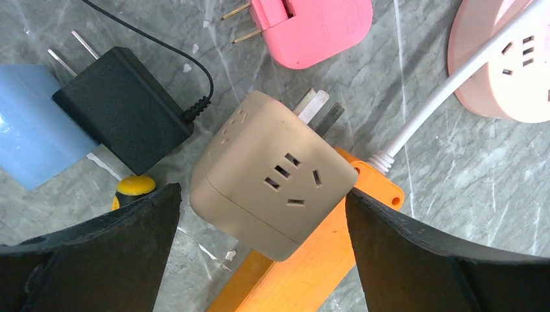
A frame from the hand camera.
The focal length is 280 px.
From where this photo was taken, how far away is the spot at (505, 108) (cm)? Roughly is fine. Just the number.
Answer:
17
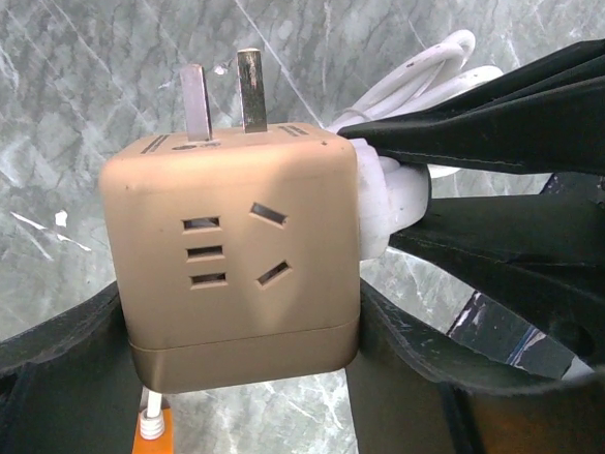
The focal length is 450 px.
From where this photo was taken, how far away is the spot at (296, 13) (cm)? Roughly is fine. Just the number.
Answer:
23
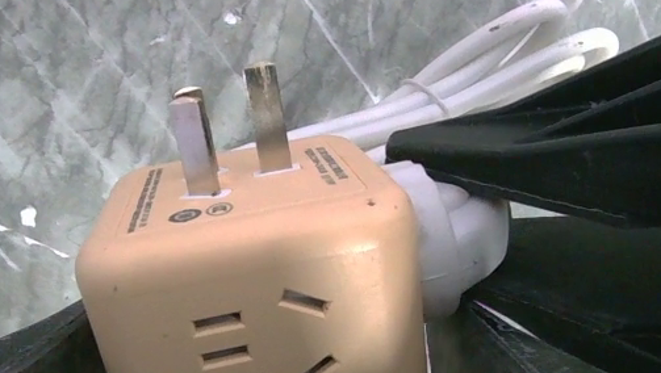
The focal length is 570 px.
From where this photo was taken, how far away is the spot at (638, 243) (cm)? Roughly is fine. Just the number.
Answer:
13
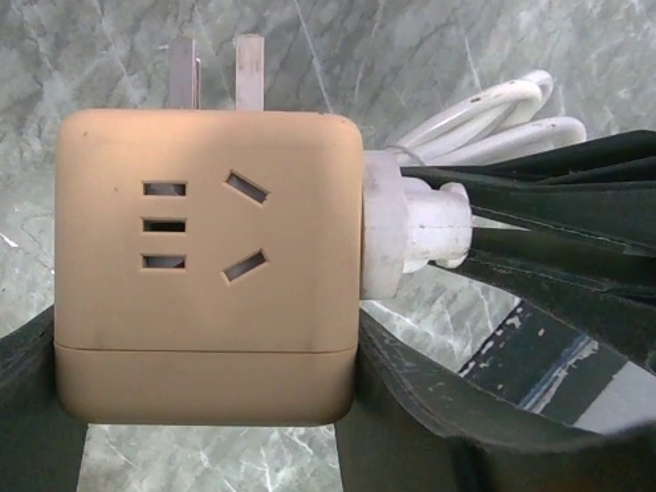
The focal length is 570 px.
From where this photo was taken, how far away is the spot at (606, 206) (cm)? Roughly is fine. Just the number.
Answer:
14
